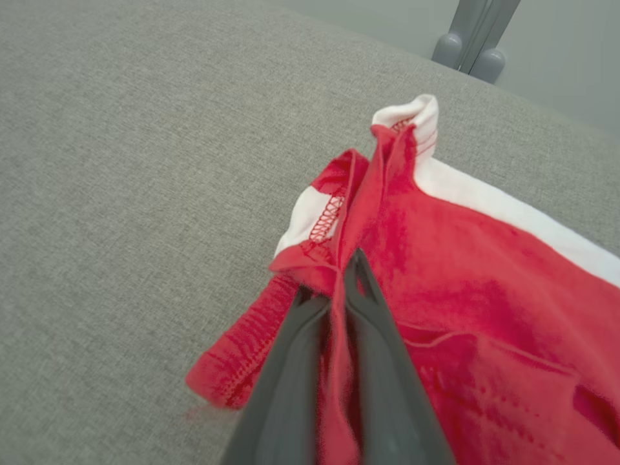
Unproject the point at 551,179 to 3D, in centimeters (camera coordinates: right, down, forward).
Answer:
(15.3, -3.3, 19.1)

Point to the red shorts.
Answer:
(493, 290)

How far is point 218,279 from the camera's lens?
0.16 metres

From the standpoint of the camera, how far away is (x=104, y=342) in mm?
146

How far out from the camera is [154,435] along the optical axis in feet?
0.43

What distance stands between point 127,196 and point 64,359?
0.277ft

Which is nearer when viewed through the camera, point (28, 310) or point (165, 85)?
point (28, 310)

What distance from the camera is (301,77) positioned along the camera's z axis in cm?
22.5

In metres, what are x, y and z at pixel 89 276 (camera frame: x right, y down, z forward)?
(-0.108, 0.021, 0.159)

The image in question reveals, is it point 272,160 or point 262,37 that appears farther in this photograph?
point 262,37

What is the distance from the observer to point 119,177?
7.20 inches

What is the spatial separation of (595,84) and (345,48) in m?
0.41

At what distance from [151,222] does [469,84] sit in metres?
0.24

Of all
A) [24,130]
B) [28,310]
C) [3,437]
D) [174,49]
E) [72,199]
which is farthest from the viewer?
[174,49]

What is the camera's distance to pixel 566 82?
1.410 ft

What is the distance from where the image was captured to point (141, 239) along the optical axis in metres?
0.17

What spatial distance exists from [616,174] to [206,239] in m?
0.27

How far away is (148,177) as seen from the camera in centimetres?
18.2
